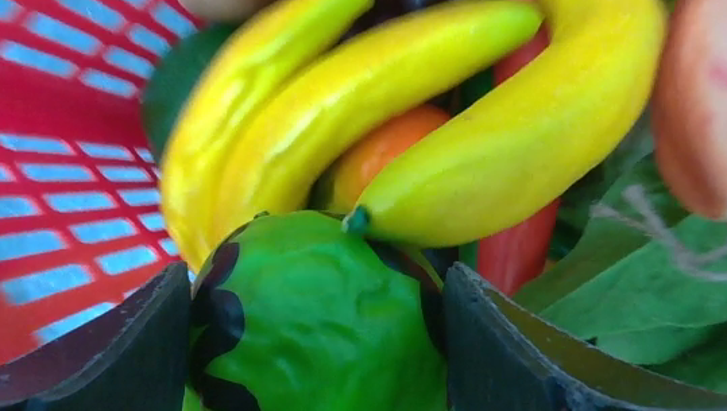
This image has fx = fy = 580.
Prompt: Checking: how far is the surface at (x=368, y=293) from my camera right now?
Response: ~13.1 cm.

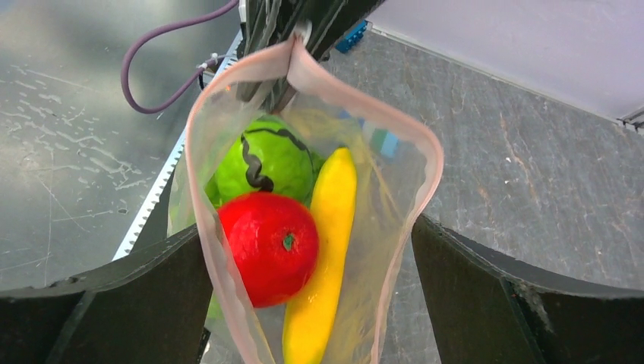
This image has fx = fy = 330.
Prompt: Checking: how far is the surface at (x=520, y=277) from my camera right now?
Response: ~7.6 cm.

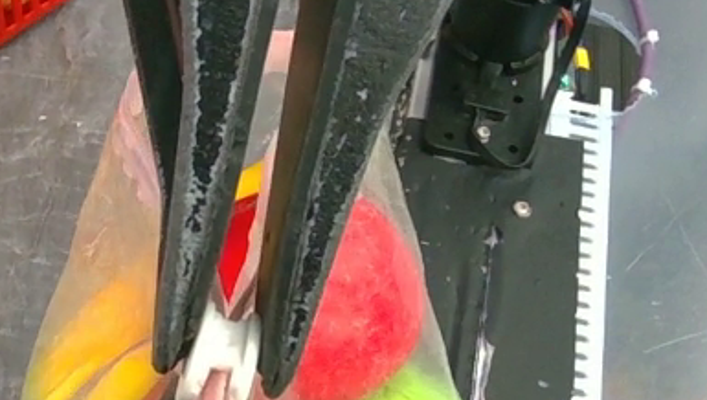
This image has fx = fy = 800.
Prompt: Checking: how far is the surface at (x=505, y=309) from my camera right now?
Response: ~46.5 cm.

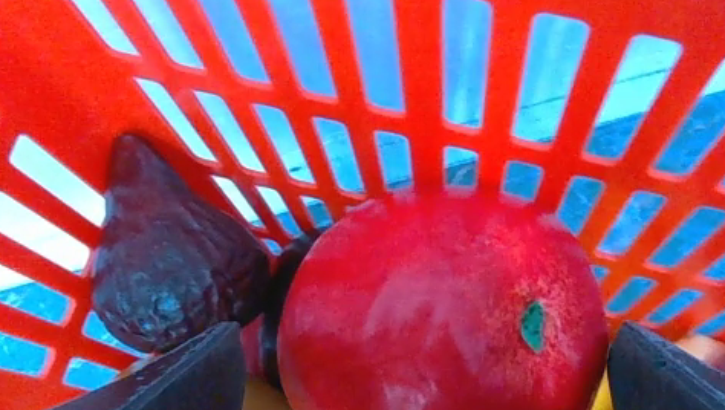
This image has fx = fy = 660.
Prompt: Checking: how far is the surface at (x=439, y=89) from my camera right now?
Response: ~13.6 cm.

